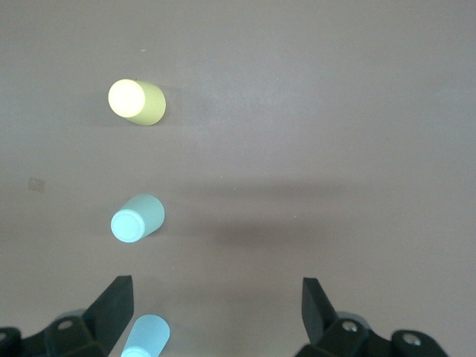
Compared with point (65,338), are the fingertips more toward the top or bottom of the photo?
Top.
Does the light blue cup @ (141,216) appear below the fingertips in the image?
No.
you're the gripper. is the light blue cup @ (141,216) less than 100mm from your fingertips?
No.
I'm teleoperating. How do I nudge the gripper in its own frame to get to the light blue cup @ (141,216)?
Left by 145mm / down by 34mm / forward by 301mm.
